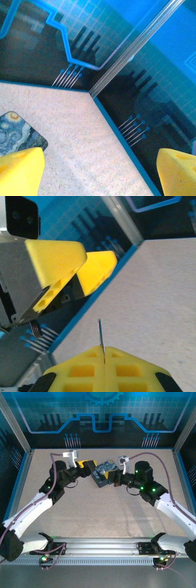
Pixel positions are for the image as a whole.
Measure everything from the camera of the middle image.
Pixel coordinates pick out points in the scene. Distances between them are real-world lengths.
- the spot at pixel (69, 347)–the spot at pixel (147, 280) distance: 41.2 cm
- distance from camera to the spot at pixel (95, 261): 19.0 cm
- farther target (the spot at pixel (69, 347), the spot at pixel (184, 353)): The spot at pixel (69, 347)
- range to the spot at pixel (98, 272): 19.1 cm
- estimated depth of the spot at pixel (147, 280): 60.8 cm
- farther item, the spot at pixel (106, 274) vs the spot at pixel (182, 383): The spot at pixel (182, 383)
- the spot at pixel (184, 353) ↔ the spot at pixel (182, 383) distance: 6.6 cm
